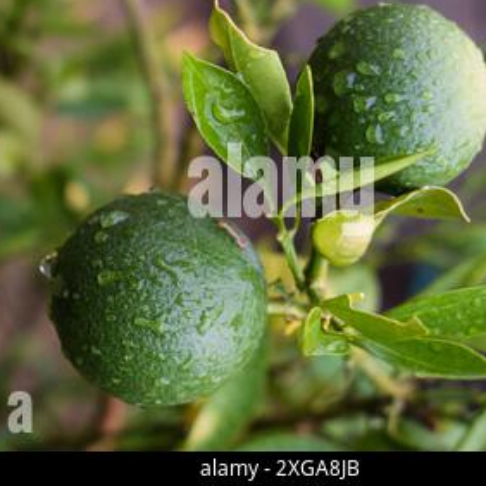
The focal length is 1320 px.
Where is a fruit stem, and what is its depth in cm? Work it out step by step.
Pixel: (316, 273)
Edges: (314, 247), (317, 297)
Size in pixels = √((317 − 314)² + (297 − 247)²) = 50 px
True size ≈ 1.1 cm
Distance from the camera = focal length × true size ÷ size in pixels = 1320 × 1.1 ÷ 50 = 29.0 cm
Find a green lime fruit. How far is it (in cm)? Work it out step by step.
Pixel: (157, 300)
Edges: (50, 257), (259, 343)
Size in pixels = √((259 − 50)² + (343 − 257)²) = 226 px
True size ≈ 4.8 cm
Distance from the camera = focal length × true size ÷ size in pixels = 1320 × 4.8 ÷ 226 = 28.0 cm
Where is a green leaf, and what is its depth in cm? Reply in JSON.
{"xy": [479, 305], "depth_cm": 28.5}
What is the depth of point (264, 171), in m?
0.280
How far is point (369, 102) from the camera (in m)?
0.282
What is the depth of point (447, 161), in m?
0.287
